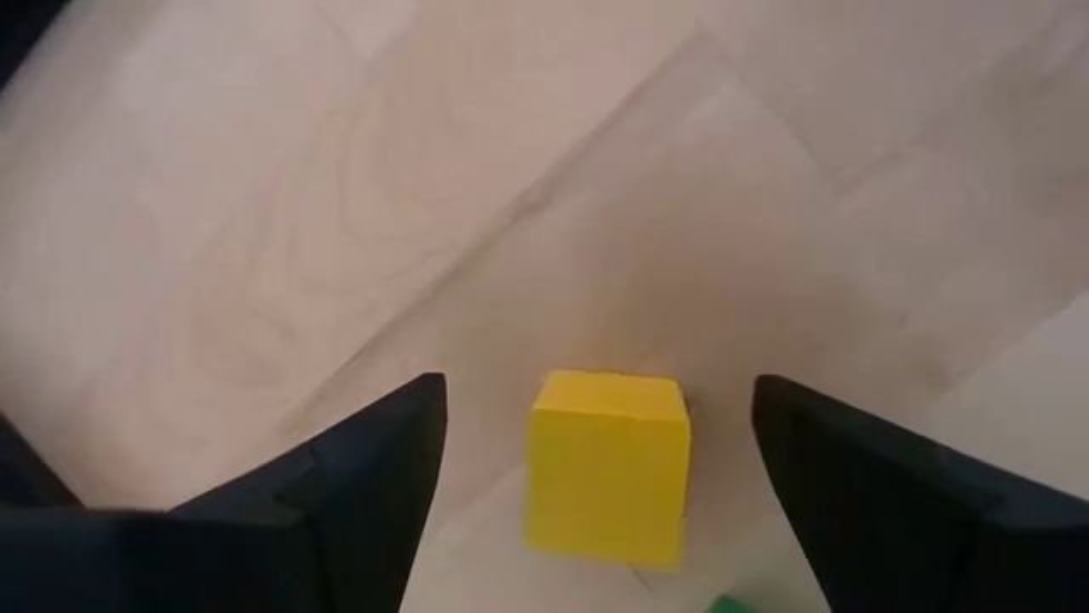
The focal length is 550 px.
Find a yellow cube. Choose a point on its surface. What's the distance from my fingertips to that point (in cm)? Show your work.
Where the fingertips would meet: at (600, 408), depth ≈ 11.0 cm
Yellow cube: at (610, 433), depth ≈ 9.8 cm
Forward = object depth − fingertip depth = 9.8 − 11.0 = -1.2 cm
Right of the fingertips ≈ 0.1 cm
Down from the fingertips ≈ 0.2 cm
Distance = √(forward² + right² + down²) = √((-1.2)² + 0.1² + 0.2²) = 1.2 cm
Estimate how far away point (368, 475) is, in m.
0.072
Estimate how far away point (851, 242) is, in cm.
11.7
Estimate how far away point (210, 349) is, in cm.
14.2
